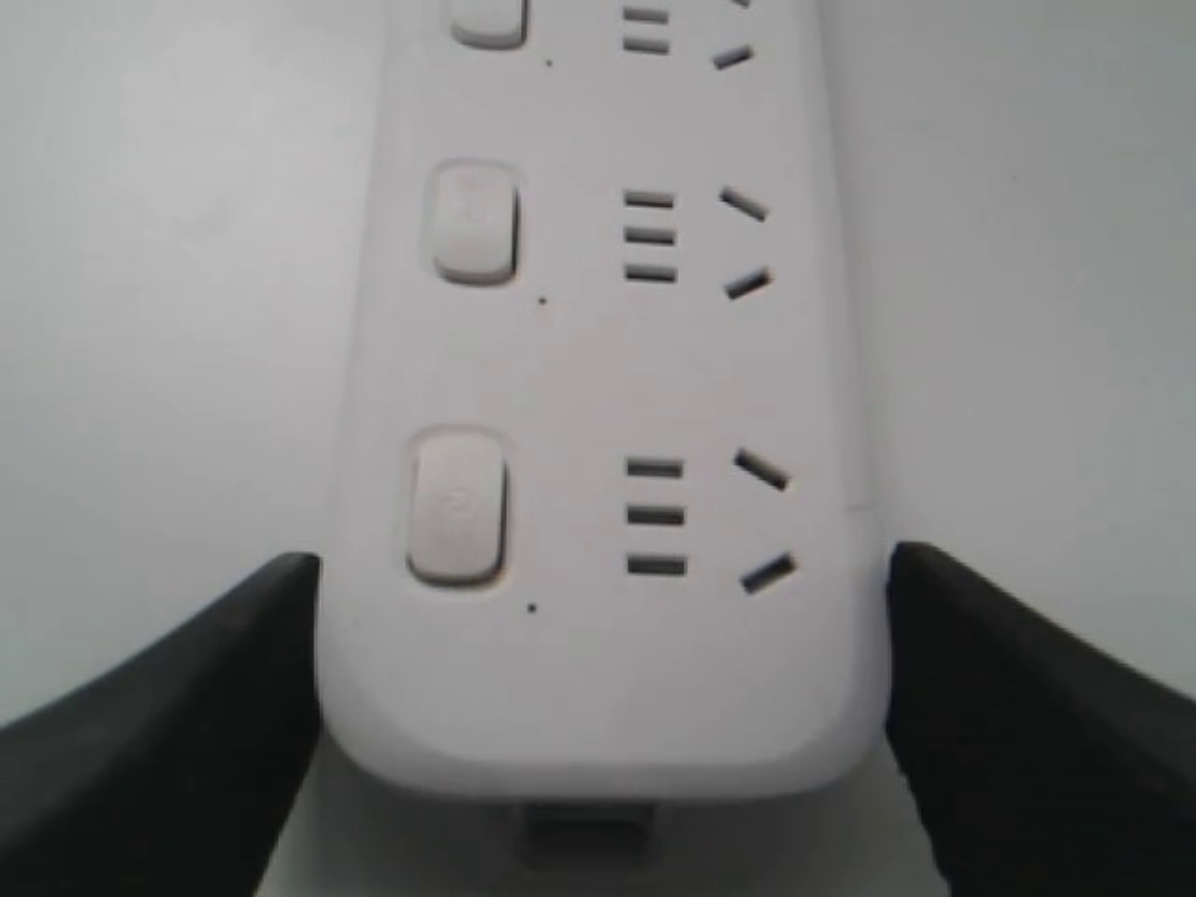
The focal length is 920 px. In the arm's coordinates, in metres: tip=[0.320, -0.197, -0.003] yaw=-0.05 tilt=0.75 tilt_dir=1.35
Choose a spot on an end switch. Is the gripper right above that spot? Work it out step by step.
End switch: pixel (460, 503)
Going straight down, the gripper lands at: (607, 652)
Error right in the image ≈ -0.020 m
Error up in the image ≈ 0.016 m
Image right, in the arm's axes = (cos(yaw), sin(yaw)) = (cos(-0.05), sin(-0.05)) = (0.999, -0.050)
Image up, in the arm's axes = (-sin(yaw), cos(yaw)) = (0.050, 0.999)
Move = error right × image right + error up × image up = -0.020 × (0.999, -0.050) + 0.016 × (0.050, 0.999) = (-0.019, 0.017) m
Goal = tip + move = (0.320, -0.197) + (-0.019, 0.017) = (0.301, -0.180) m
Length of the move = √((-0.019)² + 0.017²) = 0.025 m
Lined up (within 0.02 m)? 0.025 ≥ 0.02, so no
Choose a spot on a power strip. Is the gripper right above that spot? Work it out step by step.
Power strip: pixel (598, 372)
Going straight down, the gripper lands at: (607, 652)
Error right in the image ≈ -0.004 m
Error up in the image ≈ 0.034 m
Image right, in the arm's axes = (cos(yaw), sin(yaw)) = (cos(-0.05), sin(-0.05)) = (0.999, -0.050)
Image up, in the arm's axes = (-sin(yaw), cos(yaw)) = (0.050, 0.999)
Move = error right × image right + error up × image up = -0.004 × (0.999, -0.050) + 0.034 × (0.050, 0.999) = (-0.002, 0.034) m
Goal = tip + move = (0.320, -0.197) + (-0.002, 0.034) = (0.318, -0.163) m
Length of the move = √((-0.002)² + 0.034²) = 0.034 m
Lined up (within 0.02 m)? 0.034 ≥ 0.02, so no
